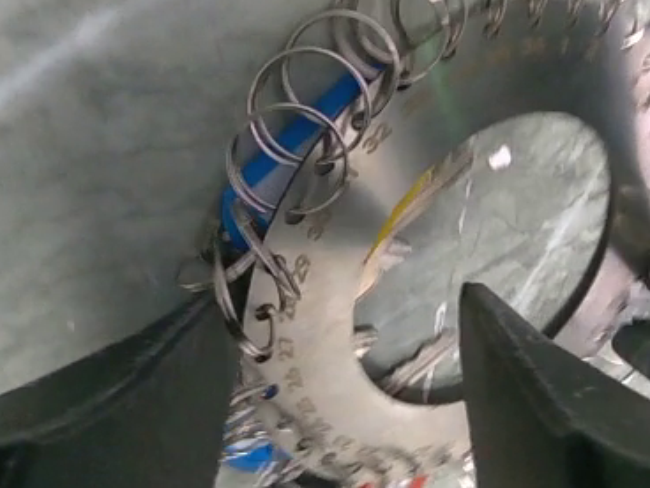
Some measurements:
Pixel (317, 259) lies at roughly 14.9 centimeters from the camera.
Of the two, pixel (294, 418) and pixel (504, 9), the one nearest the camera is pixel (504, 9).
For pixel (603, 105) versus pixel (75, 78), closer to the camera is pixel (75, 78).
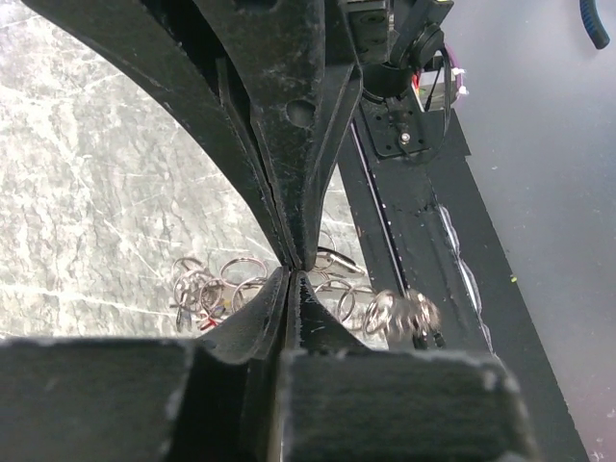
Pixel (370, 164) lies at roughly 43.7 centimeters from the camera.
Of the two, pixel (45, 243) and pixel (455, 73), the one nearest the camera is pixel (45, 243).
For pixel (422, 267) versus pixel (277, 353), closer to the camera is pixel (277, 353).
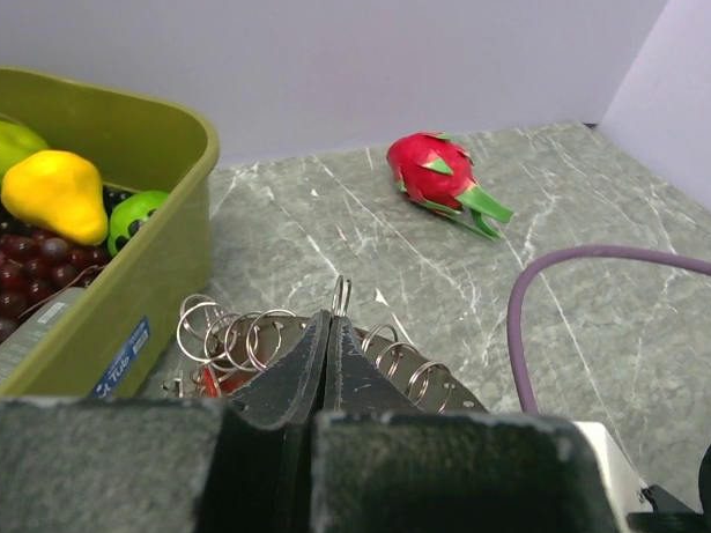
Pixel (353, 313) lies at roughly 48.0 centimeters from the camera.
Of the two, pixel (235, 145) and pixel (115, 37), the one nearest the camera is pixel (115, 37).
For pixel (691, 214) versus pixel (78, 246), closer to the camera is pixel (78, 246).
